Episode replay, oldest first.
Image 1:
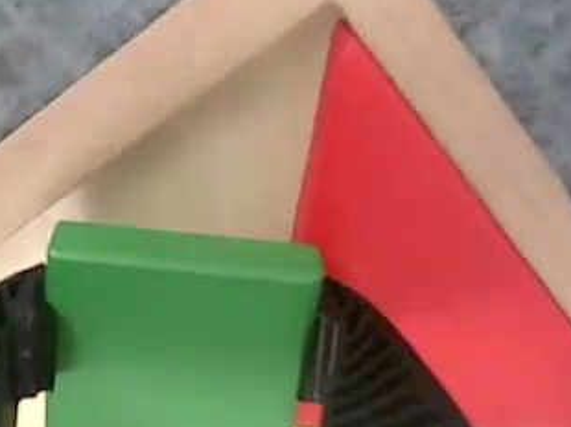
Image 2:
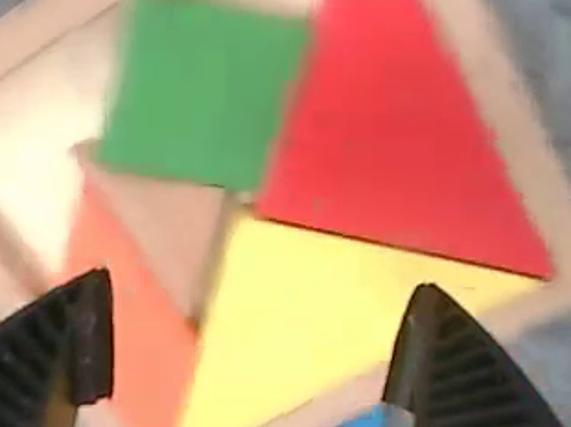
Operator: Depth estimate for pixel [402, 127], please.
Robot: 178 millimetres
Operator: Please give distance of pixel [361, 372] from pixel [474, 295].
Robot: 30 millimetres
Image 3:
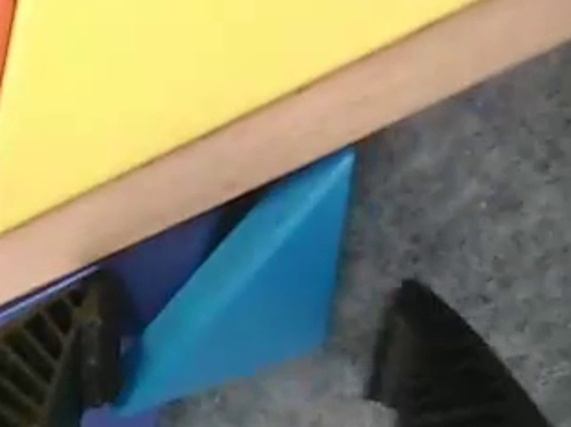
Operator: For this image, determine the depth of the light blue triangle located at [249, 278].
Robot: 114 millimetres
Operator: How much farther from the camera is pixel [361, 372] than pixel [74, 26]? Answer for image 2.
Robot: 35 millimetres
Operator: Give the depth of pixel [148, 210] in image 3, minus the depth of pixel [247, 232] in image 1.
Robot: -22 millimetres
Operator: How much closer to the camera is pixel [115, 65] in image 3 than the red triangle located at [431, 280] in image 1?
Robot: 34 millimetres
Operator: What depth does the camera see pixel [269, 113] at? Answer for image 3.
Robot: 105 millimetres
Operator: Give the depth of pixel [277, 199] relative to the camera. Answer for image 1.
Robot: 130 millimetres
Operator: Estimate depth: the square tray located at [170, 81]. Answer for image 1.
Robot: 116 millimetres
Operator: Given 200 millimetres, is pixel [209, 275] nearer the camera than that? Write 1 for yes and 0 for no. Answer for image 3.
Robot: 1
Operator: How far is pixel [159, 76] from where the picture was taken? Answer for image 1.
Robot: 115 millimetres
